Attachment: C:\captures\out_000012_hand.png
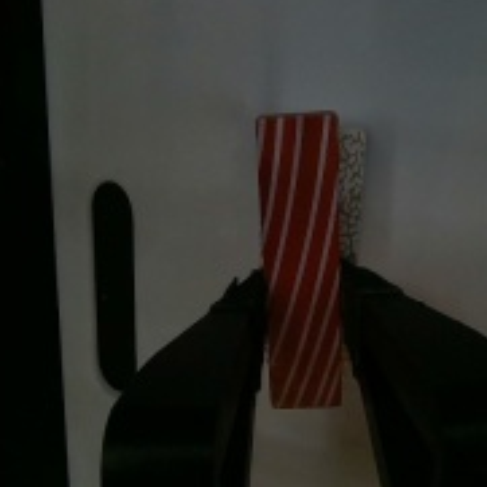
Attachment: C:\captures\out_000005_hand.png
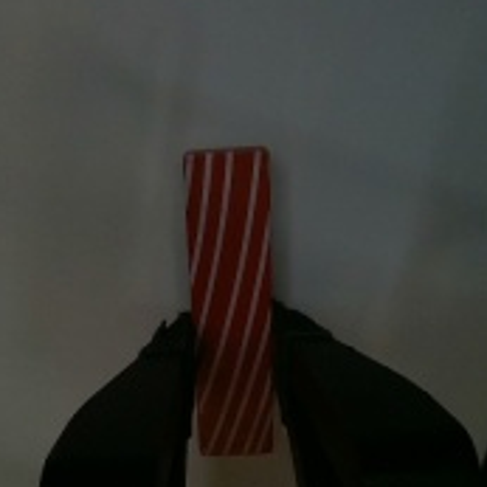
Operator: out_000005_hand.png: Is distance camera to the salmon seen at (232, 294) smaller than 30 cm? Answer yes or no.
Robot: yes
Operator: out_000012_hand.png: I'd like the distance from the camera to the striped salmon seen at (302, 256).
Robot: It's roughly 12.8 cm from the lens.
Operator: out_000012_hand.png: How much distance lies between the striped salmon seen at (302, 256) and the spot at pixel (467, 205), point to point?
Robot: Somewhere around 7.7 cm.
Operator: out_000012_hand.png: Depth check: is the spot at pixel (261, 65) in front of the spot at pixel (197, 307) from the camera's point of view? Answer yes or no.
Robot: yes
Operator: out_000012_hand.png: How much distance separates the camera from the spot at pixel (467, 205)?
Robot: Depth: 15.8 cm.
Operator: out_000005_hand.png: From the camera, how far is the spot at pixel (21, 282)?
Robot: 15.0 cm.
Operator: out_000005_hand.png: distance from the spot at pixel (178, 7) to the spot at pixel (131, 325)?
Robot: They're about 7.8 cm apart.
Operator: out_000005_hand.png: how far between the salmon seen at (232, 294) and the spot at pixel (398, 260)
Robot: 5.4 cm
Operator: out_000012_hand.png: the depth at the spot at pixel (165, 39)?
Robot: Looks like 19.1 cm.
